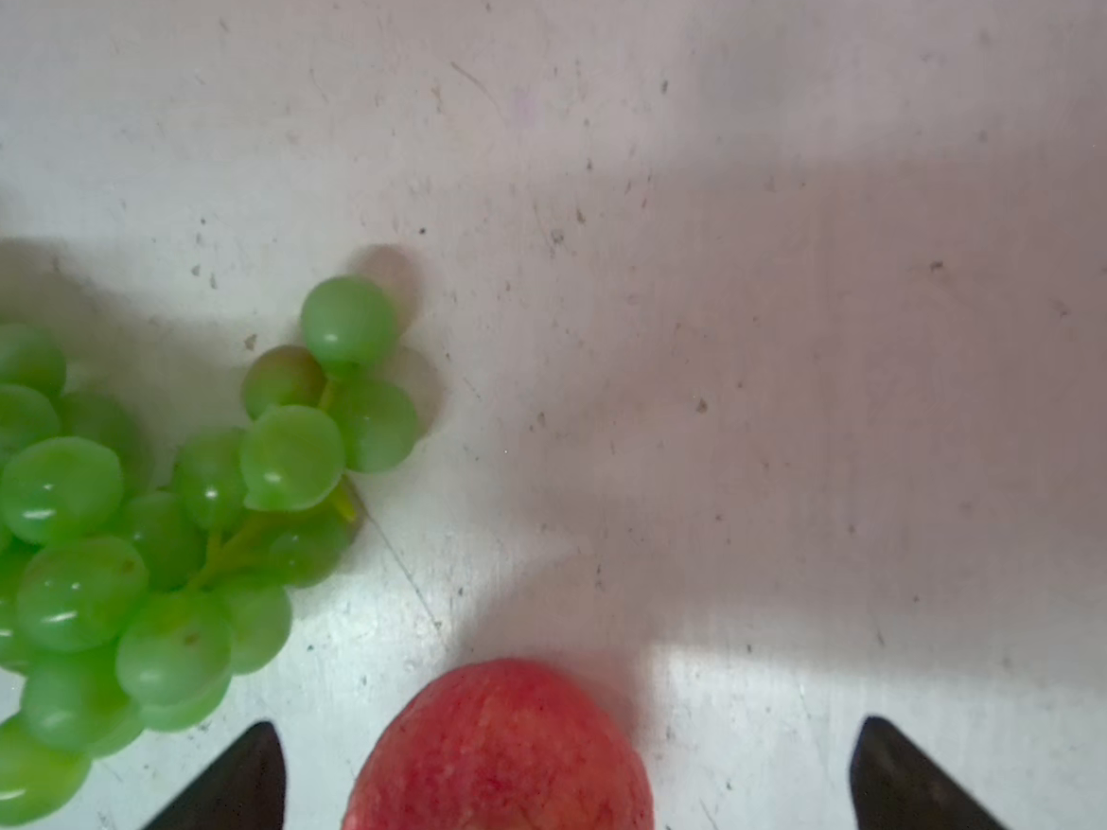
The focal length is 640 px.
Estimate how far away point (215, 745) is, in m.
0.162
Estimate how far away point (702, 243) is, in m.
0.130
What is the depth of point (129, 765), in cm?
16.7
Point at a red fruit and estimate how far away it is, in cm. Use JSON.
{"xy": [496, 826], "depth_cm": 10.4}
